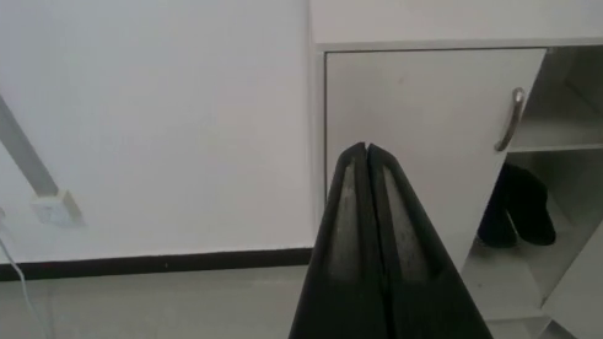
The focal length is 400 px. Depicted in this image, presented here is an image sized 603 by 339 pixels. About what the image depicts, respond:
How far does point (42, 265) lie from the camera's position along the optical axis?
111.6cm

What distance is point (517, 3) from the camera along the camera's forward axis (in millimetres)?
498

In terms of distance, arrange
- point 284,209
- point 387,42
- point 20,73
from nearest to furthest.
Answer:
point 387,42 < point 20,73 < point 284,209

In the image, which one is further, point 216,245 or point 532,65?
point 216,245

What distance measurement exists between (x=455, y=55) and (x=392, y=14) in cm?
9.5

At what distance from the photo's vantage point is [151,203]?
0.98m

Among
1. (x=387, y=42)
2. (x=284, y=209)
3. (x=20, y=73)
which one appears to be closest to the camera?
(x=387, y=42)

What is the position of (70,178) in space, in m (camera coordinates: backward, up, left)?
(-0.924, -0.021, 0.505)

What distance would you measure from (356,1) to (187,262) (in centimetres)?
85.5

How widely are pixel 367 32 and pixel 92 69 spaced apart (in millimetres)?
554

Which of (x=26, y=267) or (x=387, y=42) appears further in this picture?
(x=26, y=267)

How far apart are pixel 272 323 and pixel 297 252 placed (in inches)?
7.68

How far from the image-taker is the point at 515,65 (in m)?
0.44

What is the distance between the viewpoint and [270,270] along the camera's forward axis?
1.13 meters

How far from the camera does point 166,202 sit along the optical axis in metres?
0.97

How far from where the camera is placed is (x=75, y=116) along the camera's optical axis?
2.684 ft

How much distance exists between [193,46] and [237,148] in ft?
0.76

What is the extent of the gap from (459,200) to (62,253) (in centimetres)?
101.1

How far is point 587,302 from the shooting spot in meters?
0.75

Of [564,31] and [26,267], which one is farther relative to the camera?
[26,267]

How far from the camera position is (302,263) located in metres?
1.13

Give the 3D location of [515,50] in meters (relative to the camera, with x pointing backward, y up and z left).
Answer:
(-0.424, 0.131, -0.236)

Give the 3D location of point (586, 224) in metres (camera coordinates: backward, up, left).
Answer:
(-0.726, -0.105, -0.550)
